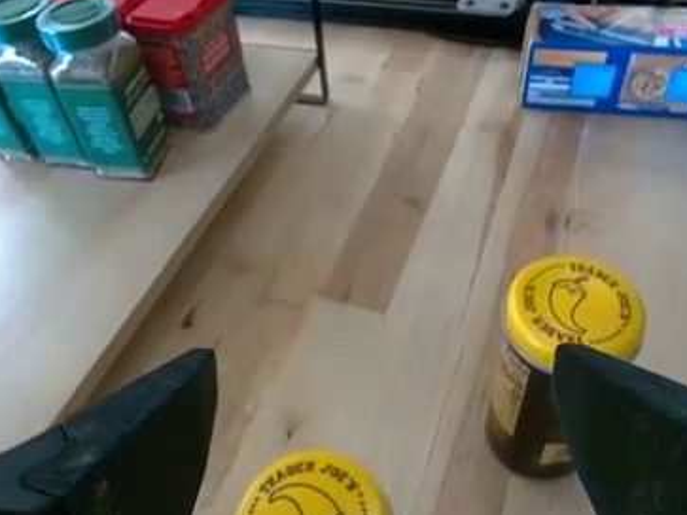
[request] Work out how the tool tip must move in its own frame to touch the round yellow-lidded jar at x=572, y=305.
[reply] 3.2 inches right / 1.4 inches down / 4.3 inches forward
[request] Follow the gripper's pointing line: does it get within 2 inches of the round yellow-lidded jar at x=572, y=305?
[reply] Nope
